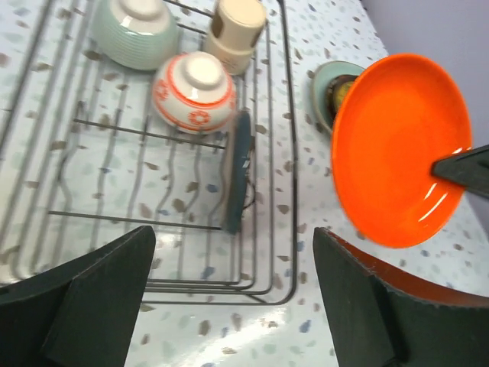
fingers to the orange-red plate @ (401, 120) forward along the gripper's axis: 12.2 cm
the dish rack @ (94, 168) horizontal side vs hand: left
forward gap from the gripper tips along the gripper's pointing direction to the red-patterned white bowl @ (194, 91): 23.5 cm
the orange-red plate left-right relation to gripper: right
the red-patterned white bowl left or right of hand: left
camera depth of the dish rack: 34.7 cm
